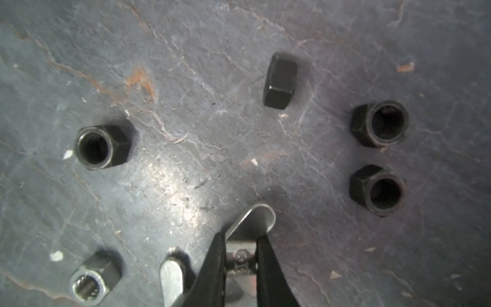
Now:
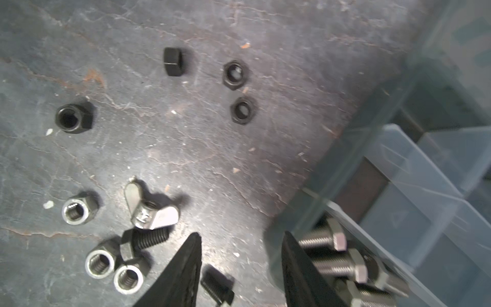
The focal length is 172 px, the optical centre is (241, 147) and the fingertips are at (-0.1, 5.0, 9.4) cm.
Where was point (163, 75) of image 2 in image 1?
[249, 96]
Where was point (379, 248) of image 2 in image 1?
out of view
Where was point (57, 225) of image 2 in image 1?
[64, 285]
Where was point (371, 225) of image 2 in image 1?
out of view
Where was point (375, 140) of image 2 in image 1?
out of view
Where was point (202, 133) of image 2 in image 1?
[294, 206]
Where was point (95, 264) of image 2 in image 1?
out of view
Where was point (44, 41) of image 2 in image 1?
[76, 10]
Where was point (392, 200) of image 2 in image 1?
out of view
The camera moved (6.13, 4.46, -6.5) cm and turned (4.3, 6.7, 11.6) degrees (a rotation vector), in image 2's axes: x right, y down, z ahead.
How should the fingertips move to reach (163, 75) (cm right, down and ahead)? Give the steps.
Same point in image 1: (249, 96)
Lens distortion: small
Corrected for the turn = (249, 96) rotated by (-4.3, -6.7, -11.6) degrees = (220, 111)
Disparity in x = 220 - 163 = 57 px
Pixels from centre = 220 - 241 = -21 px
Depth = (focal length × move right - pixels from centre × move ahead) / disparity = (172 × 6.13 - (-21) × (-6.5)) / 57 = (1054.36 - 136.5) / 57 = 917.86 / 57 = 16.1 cm
Right of the camera ≈ -7.3 cm
Down from the camera ≈ -6.3 cm
Offset = (right, down, depth) - fingertips = (-7.3, -6.3, 16.1) - (-0.1, 5.0, 9.4) = (-7.2, -11.3, 6.7) cm
Between the fingers? no
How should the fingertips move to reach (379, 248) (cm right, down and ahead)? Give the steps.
Same point in image 1: out of view, so can't triangulate
Depth by eye ≈ 11.6 cm
Right of the camera ≈ 9.3 cm
Down from the camera ≈ 6.4 cm
Offset = (right, down, depth) - fingertips = (9.3, 6.4, 11.6) - (-0.1, 5.0, 9.4) = (9.4, 1.4, 2.2) cm
Between the fingers? no
